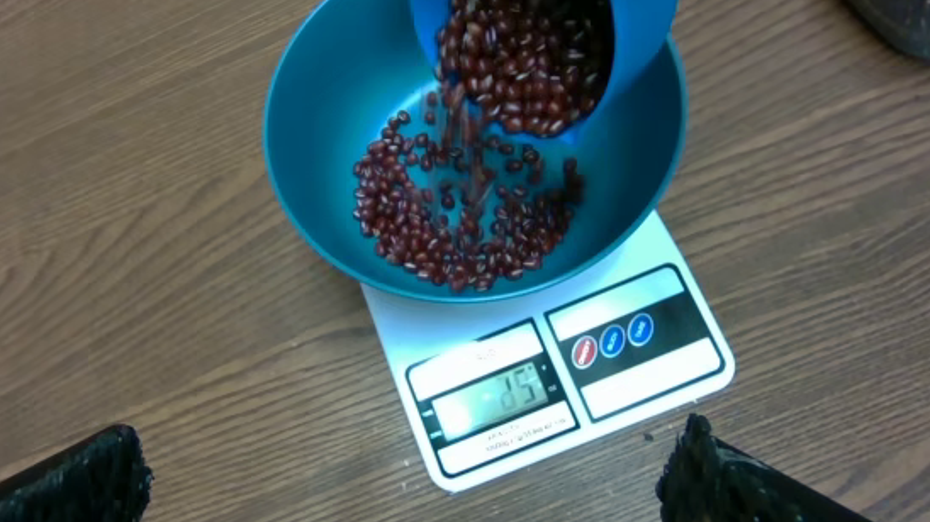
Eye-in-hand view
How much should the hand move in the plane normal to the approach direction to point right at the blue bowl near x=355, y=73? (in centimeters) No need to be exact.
To center the blue bowl near x=355, y=73 on the tool axis, the gripper moves 3 cm left and 4 cm up.

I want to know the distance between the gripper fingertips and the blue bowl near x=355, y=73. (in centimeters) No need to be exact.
Measured at the fingertips, my distance to the blue bowl near x=355, y=73 is 22 cm.

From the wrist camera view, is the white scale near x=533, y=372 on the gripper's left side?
nope

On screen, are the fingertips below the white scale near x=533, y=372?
Yep.

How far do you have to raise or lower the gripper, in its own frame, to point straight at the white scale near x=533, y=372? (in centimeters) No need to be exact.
The up/down move of the end effector in its own frame that lines it up with the white scale near x=533, y=372 is 9 cm down.

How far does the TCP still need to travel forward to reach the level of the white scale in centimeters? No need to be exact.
Ignoring sideways offset, the white scale is ahead of the fingertips along the gripper's pointing direction by 14 cm.

